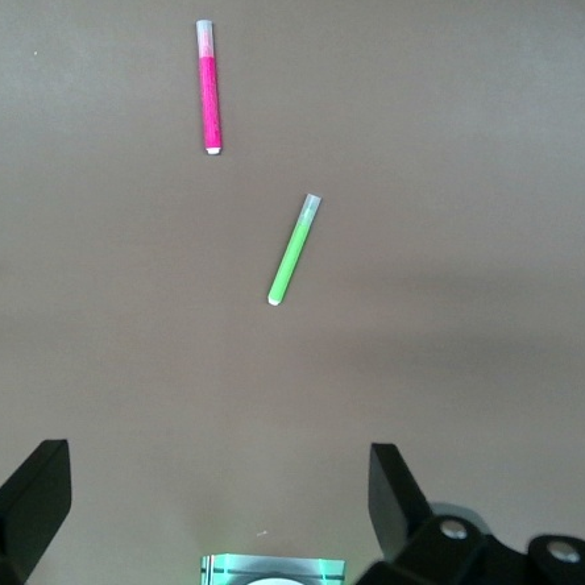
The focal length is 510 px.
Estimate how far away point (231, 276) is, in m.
0.587
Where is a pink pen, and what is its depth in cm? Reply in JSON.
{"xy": [204, 25], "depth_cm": 51.8}
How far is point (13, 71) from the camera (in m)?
0.534
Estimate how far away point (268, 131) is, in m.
0.549
